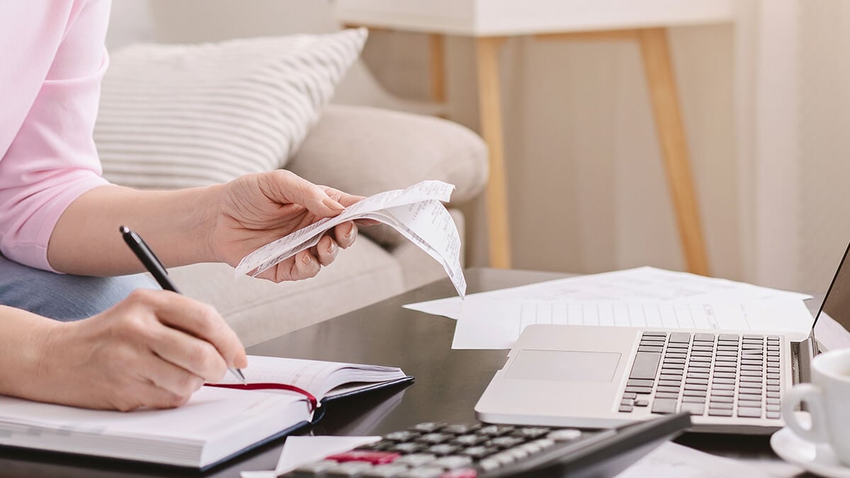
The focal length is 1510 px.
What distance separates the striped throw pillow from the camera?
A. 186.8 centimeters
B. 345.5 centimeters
A.
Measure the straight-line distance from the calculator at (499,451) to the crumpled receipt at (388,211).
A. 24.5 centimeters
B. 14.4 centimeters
A.
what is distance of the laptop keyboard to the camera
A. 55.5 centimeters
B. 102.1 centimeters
B.
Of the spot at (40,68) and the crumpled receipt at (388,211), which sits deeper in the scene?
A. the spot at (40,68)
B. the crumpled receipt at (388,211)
A.
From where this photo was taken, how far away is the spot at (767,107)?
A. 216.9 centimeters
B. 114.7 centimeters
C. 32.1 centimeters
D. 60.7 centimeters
A.
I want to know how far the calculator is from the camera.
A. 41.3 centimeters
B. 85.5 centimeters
B.
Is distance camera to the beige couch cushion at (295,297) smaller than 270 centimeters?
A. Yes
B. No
A.
